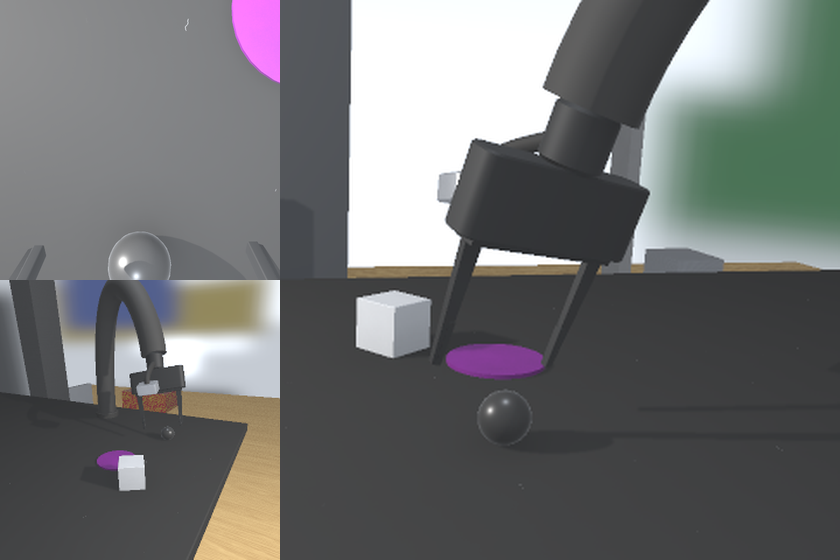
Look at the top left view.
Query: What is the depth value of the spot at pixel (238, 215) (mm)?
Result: 161 millimetres
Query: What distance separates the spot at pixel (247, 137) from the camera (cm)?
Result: 15.3 centimetres
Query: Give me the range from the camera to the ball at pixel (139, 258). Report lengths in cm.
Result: 14.2 centimetres
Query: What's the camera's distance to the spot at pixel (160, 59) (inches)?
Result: 6.1 inches
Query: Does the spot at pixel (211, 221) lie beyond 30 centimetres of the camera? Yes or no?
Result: no
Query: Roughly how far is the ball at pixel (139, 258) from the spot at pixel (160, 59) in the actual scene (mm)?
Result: 120 millimetres
